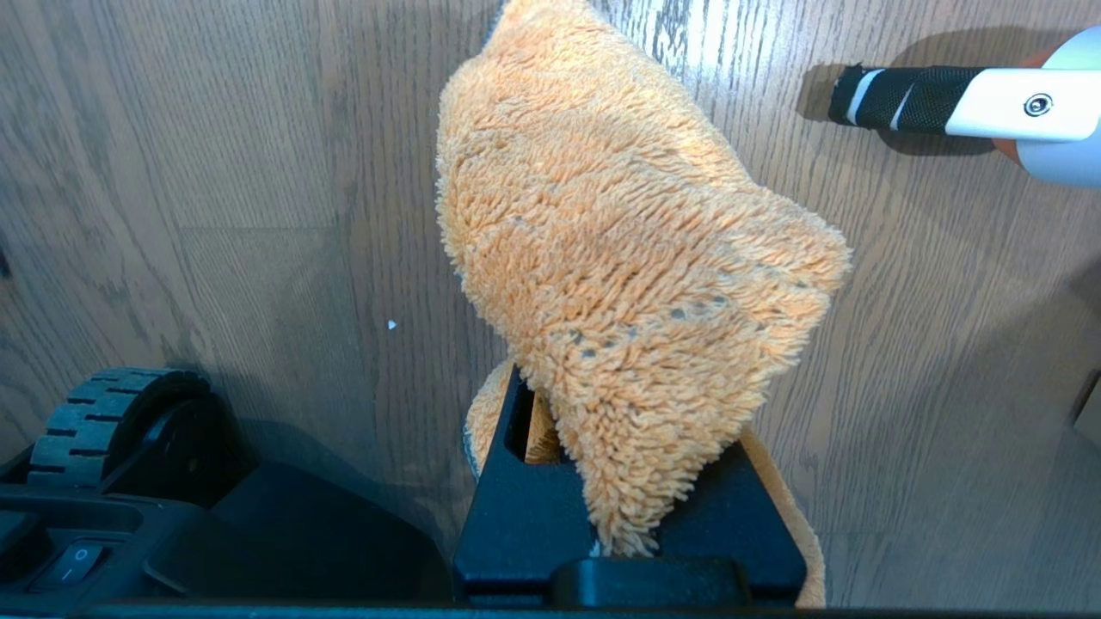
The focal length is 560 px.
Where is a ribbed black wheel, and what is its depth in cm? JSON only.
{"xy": [97, 424], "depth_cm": 37.3}
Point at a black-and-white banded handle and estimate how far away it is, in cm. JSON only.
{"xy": [1015, 104], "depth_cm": 25.9}
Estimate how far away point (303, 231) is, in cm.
42.1
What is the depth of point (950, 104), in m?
0.28
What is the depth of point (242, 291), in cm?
44.3
